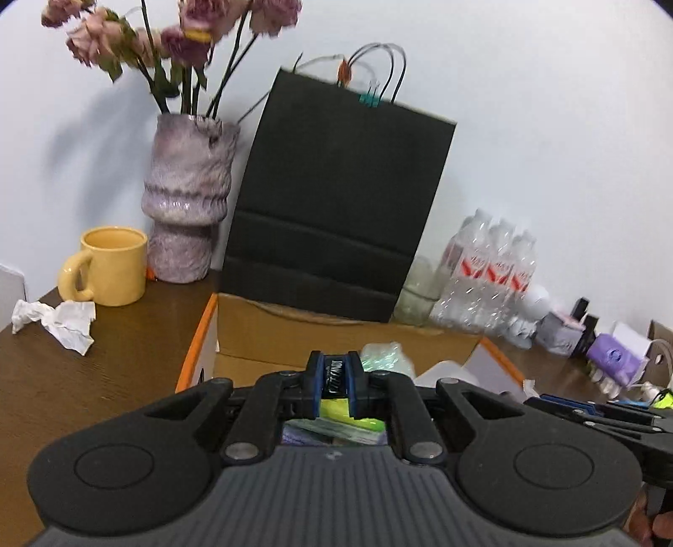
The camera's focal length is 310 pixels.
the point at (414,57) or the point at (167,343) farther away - The point at (414,57).
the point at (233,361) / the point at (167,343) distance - 78 mm.
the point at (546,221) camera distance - 554 mm.
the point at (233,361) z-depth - 312 mm.
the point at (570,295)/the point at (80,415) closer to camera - The point at (80,415).
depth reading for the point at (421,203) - 405 mm.
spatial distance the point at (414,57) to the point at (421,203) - 276 mm.
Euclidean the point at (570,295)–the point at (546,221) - 235 mm.
